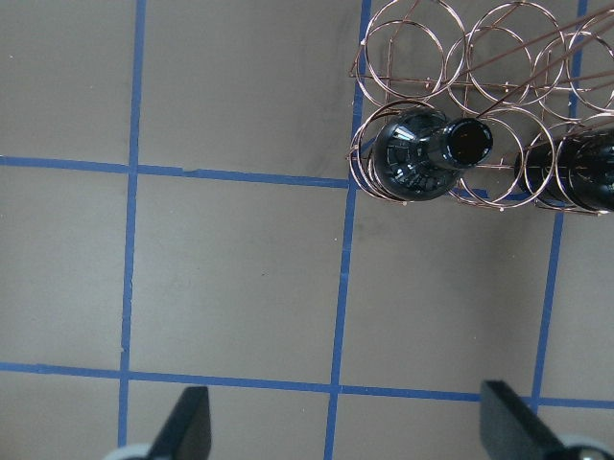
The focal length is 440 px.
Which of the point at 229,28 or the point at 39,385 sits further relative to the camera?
the point at 39,385

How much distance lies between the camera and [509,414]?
124 mm

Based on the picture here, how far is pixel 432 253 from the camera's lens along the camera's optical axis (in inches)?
20.02

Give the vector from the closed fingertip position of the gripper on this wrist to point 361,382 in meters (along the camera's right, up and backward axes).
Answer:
(0.046, -0.124, -0.363)

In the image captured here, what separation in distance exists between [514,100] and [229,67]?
317mm

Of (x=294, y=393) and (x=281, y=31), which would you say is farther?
(x=294, y=393)

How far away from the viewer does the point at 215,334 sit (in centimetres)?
51.5

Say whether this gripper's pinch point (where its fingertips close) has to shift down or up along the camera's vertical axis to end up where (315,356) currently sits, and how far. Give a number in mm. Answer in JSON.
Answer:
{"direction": "down", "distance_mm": 92}

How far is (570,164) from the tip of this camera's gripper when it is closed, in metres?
0.33

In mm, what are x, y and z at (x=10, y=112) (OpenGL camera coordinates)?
(-335, 127, -487)

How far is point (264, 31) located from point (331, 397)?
424mm

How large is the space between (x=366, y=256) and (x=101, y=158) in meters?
0.32

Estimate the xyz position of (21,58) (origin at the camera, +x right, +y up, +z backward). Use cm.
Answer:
(-31.8, 18.4, -48.1)

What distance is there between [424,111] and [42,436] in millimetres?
561

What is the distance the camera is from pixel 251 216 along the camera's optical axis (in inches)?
19.75

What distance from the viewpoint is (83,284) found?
1.663 ft

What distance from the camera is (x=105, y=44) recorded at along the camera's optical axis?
1.578ft

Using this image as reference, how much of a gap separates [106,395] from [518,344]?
1.604 ft

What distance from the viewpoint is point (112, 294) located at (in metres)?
0.51

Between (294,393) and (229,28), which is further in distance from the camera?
(294,393)

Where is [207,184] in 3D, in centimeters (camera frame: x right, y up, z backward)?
(-11.8, 4.8, -49.7)

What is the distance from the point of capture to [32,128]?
48.9cm

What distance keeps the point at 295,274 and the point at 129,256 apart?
0.19m

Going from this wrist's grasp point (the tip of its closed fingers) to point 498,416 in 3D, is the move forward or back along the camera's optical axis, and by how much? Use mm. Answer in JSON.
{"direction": "back", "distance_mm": 28}

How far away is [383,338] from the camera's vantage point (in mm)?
518
